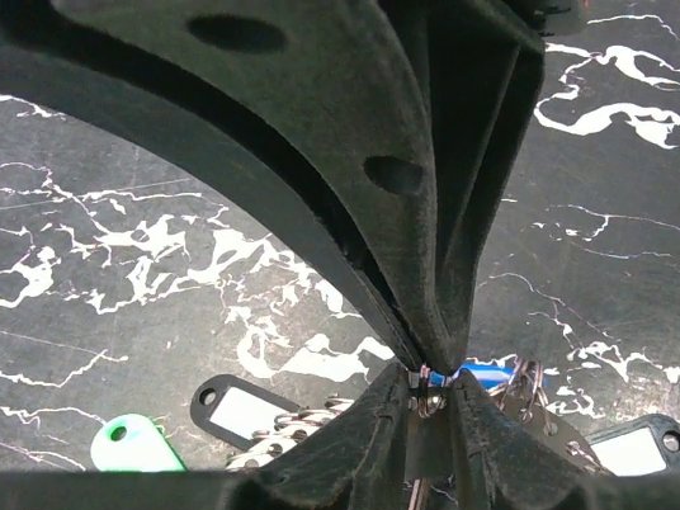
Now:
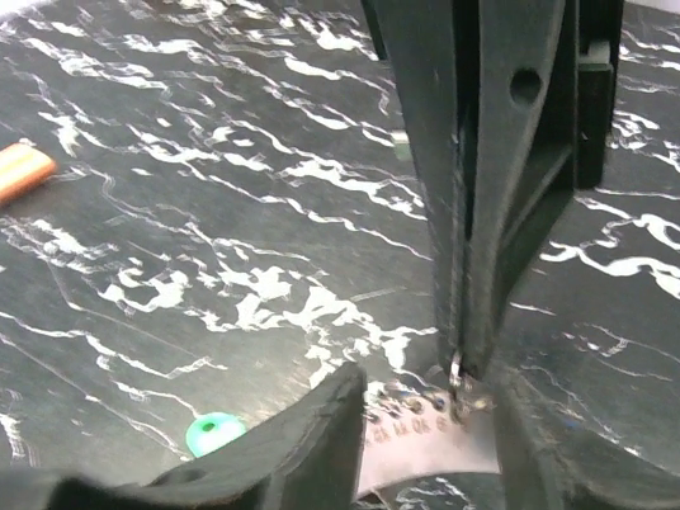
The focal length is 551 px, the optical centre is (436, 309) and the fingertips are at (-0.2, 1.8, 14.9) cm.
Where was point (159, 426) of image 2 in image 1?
[63, 451]
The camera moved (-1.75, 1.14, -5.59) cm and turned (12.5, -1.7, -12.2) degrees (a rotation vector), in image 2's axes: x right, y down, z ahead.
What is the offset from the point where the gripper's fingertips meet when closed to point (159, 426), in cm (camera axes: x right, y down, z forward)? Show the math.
In image 1: (63, 451)
Lens distortion: small
Without the rotation = (63, 451) rotated by (-12.5, 1.7, 12.2) degrees = (27, 496)
Shift in x = 27 - 159 = -132 px
Pixels from centre = 27 - 436 = -409 px
Depth = (focal length * move right - pixels from centre * move ahead) / shift = (551 * (-1.75) - (-409) * (-5.59)) / (-132) = (-964.25 - 2286.31) / (-132) = -3250.56 / (-132) = 24.6 cm
Right of the camera ≈ -12.5 cm
Down from the camera ≈ 5.3 cm
Offset = (right, down, depth) - fingertips = (-12.5, 5.3, 24.6) - (-0.2, 1.8, 14.9) = (-12.3, 3.5, 9.7) cm
Between the fingers? no
